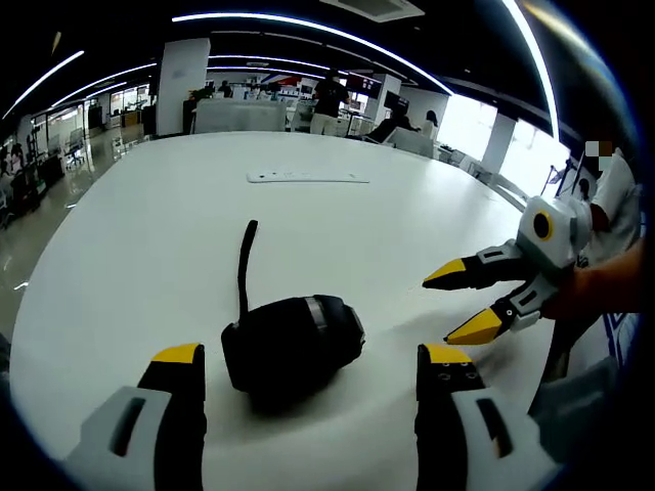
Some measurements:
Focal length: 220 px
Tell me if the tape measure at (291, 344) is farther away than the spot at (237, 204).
No
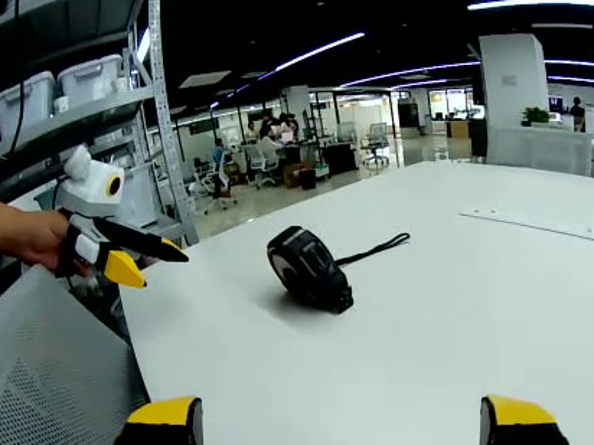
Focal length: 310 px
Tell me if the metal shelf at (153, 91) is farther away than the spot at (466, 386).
Yes
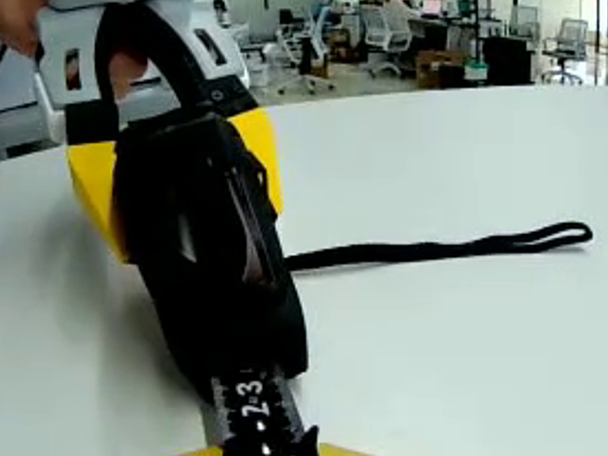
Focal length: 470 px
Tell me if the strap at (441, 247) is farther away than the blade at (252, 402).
Yes
